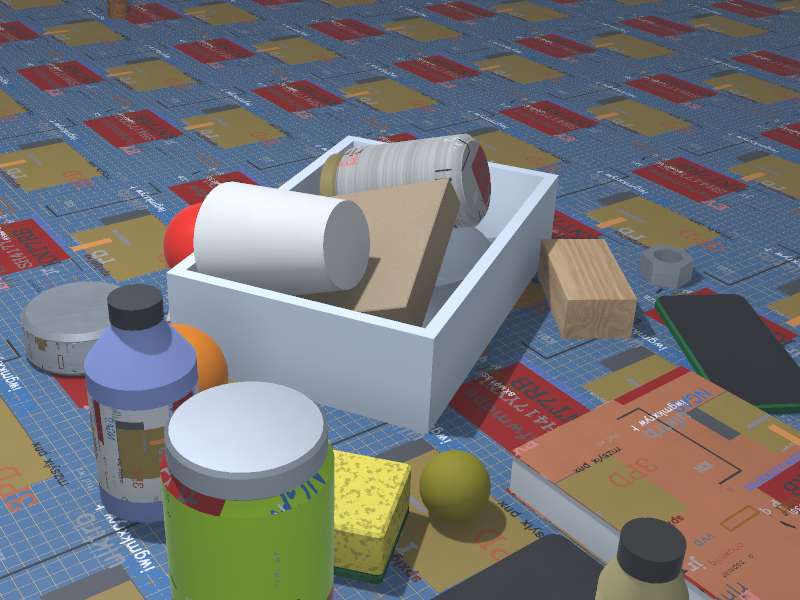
Please give distance of the jar at (249, 495) from the ball at (455, 486).
[A] 202 mm [B] 416 mm
A

How far back from the lens is the point at (438, 326)?
[A] 258 mm [B] 1170 mm [C] 427 mm [D] 706 mm
D

Compute the depth of the point at (729, 354) in camera coordinates.
[A] 111 mm [B] 817 mm [C] 216 mm [D] 420 mm
B

What's the depth of the ball at (455, 486) in this frame?
[A] 1176 mm [B] 628 mm [C] 4124 mm [D] 2203 mm
B

Distance from camera: which is greater, the jar at (249, 495) or the cup at (281, 239)?
[A] the cup [B] the jar
A

Need the farther of the can at (65, 325) and the point at (684, 270) from the camera.
[A] the can at (65, 325) [B] the point at (684, 270)
B

Given the point at (60, 595) and the point at (208, 170), return the one closer to the camera.
[A] the point at (208, 170) [B] the point at (60, 595)
B

